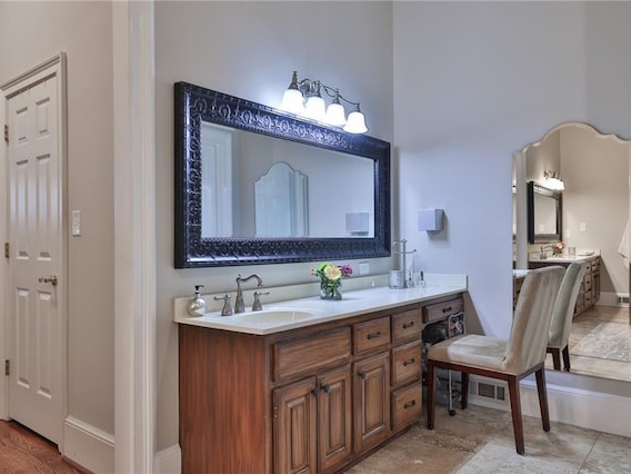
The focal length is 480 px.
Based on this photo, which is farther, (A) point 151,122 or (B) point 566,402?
(B) point 566,402

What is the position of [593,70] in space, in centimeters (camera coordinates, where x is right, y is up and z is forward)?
(163, 98, 286)

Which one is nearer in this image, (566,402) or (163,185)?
(163,185)

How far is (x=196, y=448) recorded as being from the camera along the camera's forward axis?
2019mm

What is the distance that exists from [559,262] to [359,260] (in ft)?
4.00

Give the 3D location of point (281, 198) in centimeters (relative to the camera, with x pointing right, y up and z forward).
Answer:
(-19, 22, 269)

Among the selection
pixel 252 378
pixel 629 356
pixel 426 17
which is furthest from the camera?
pixel 426 17

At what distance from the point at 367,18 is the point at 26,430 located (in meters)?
3.38

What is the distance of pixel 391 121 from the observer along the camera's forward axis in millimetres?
3607

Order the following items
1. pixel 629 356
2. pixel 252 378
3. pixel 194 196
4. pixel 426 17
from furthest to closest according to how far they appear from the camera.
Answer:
1. pixel 426 17
2. pixel 629 356
3. pixel 194 196
4. pixel 252 378

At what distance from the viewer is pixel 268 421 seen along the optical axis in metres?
1.80

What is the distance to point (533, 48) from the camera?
3065mm

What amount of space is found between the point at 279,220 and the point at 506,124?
1657 millimetres

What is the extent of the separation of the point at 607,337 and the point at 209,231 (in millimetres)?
2336

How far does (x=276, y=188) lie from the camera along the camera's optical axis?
2.66 metres

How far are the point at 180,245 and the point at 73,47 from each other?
3.81 ft

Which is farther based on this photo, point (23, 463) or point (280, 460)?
point (23, 463)

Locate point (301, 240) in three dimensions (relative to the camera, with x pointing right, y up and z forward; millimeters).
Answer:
(-82, -23, 2782)

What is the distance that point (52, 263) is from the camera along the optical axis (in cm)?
244

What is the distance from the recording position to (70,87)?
7.66 ft

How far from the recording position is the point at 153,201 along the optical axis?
199cm

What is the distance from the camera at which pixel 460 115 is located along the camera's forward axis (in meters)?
3.33

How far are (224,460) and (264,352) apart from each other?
497 millimetres
